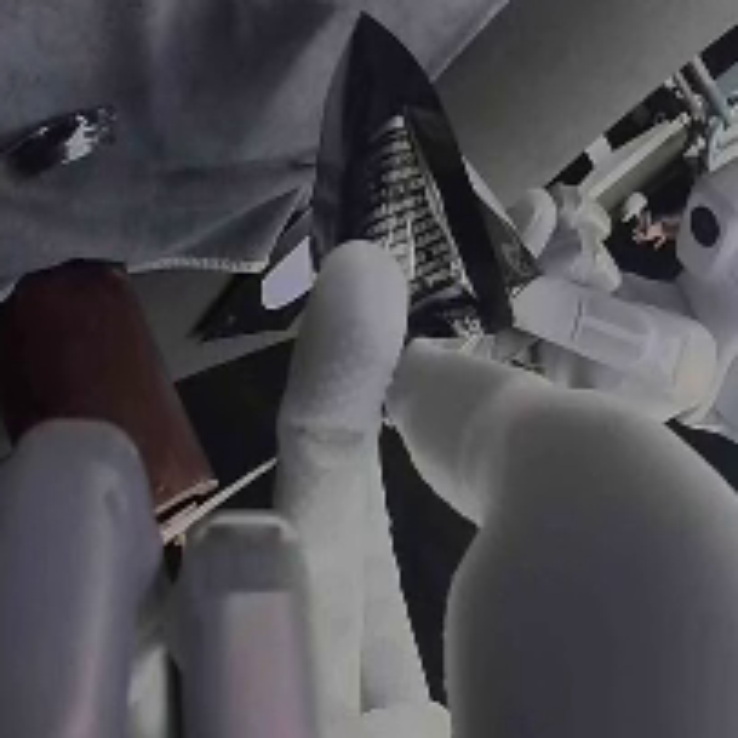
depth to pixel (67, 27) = 13.4 centimeters
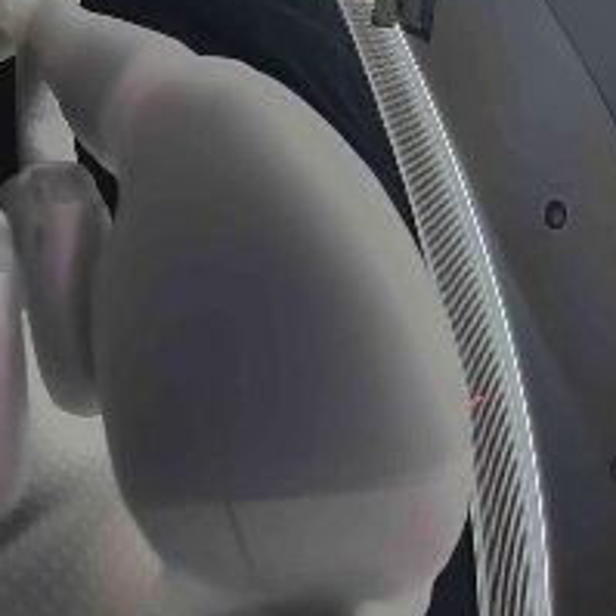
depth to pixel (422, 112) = 169.3 centimeters
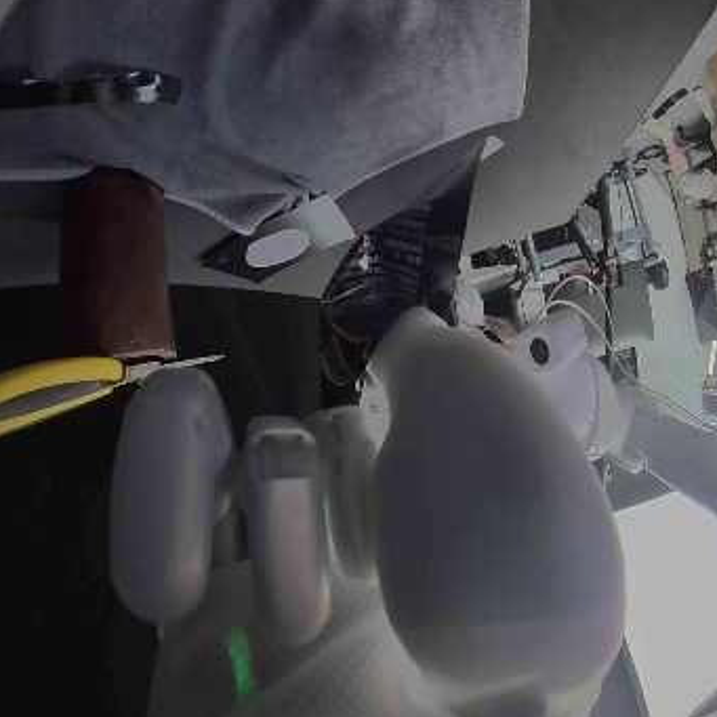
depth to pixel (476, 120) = 21.3 centimeters
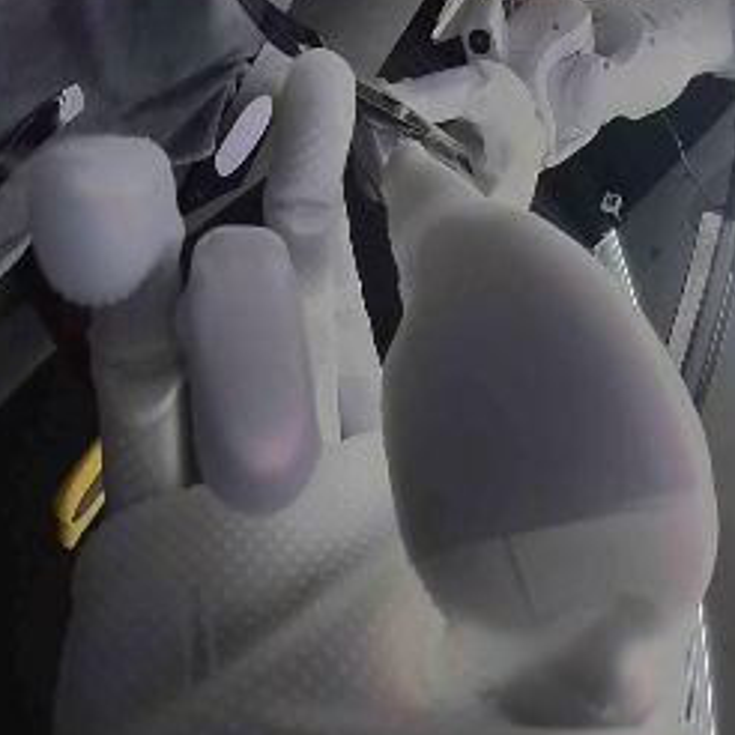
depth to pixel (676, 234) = 200.2 centimeters
